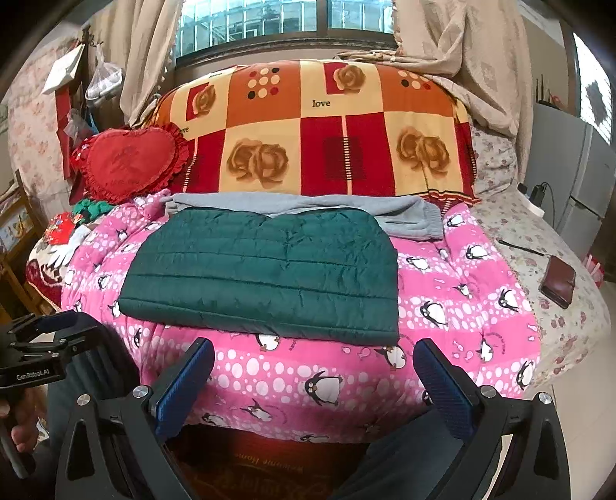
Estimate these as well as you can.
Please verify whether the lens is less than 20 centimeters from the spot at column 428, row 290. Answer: no
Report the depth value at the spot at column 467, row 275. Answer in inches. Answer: The spot at column 467, row 275 is at a depth of 17.1 inches.
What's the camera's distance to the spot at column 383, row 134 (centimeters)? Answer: The range from the camera to the spot at column 383, row 134 is 61.6 centimeters.
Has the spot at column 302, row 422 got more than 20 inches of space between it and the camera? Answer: no
